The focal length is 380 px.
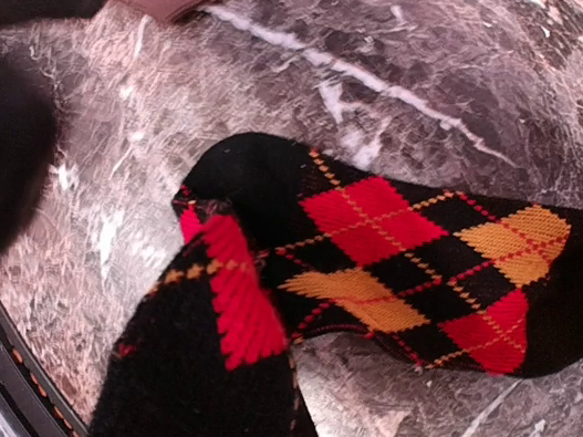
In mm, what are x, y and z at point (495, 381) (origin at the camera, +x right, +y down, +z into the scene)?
(93, 72, 144)

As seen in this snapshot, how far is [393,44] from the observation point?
157mm

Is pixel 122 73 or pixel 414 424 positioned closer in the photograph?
pixel 414 424

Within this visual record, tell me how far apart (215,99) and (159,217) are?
0.059 meters

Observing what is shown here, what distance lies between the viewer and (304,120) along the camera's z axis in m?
0.159

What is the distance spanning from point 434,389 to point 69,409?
18.4cm

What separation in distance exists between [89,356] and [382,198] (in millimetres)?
158

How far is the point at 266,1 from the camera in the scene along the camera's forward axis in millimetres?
164

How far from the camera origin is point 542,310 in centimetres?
13.2

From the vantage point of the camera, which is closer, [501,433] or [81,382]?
[501,433]

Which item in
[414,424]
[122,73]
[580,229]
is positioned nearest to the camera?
[580,229]

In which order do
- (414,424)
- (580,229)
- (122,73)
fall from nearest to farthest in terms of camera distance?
(580,229) < (414,424) < (122,73)

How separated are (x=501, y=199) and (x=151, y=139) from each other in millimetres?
156

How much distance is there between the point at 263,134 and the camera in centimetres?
15.9

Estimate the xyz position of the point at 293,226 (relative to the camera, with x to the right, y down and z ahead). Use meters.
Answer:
(0.001, 0.003, 0.152)

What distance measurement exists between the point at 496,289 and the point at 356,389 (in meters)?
0.071

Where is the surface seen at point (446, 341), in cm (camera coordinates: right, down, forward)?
(6.3, 4.9, 14.0)

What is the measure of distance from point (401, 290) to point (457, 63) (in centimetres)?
10.5

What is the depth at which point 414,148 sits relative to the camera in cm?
15.4

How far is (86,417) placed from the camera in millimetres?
160

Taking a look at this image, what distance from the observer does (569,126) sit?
0.481 feet

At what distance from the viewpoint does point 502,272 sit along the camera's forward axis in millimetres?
134
